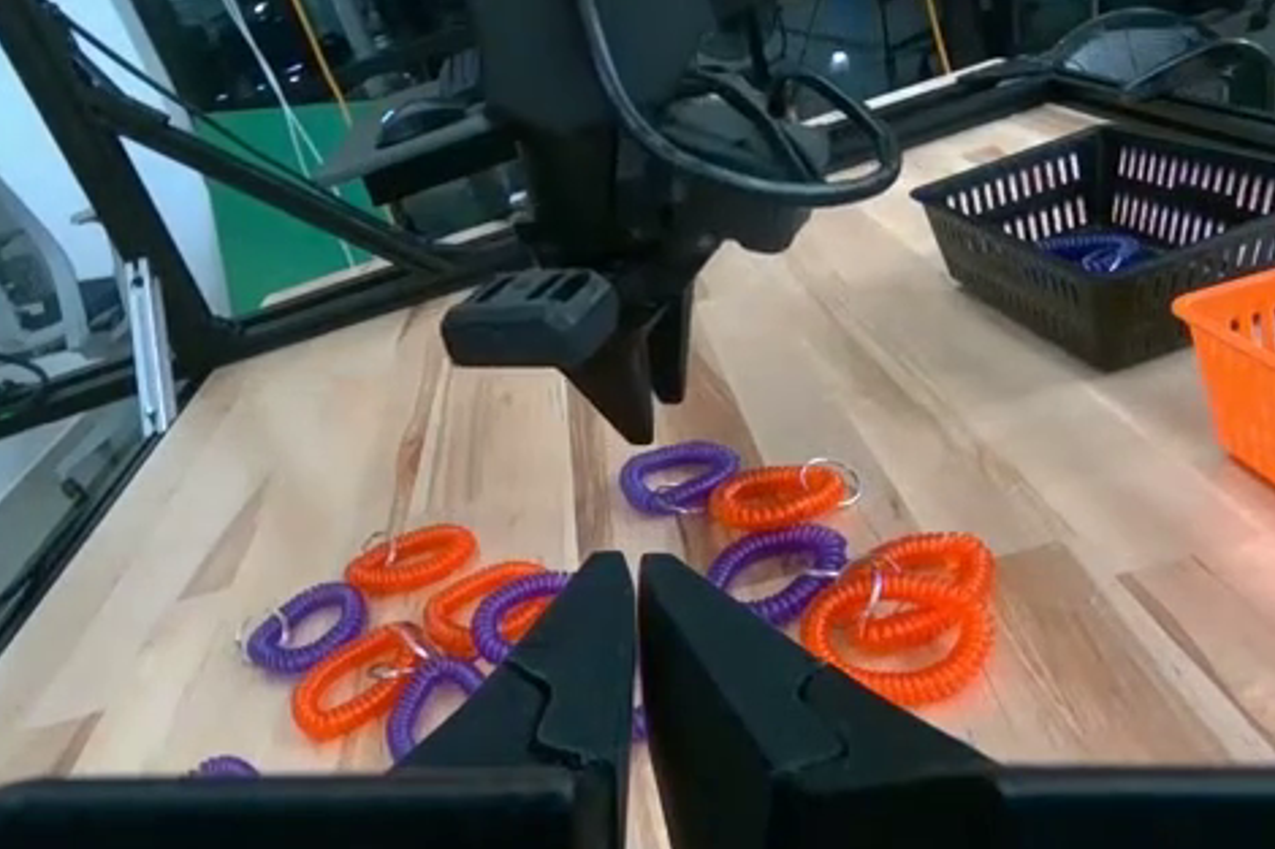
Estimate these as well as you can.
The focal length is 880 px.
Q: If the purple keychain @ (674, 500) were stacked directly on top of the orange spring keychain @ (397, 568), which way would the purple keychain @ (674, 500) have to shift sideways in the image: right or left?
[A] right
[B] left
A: B
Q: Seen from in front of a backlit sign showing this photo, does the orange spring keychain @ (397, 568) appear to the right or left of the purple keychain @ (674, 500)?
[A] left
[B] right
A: A
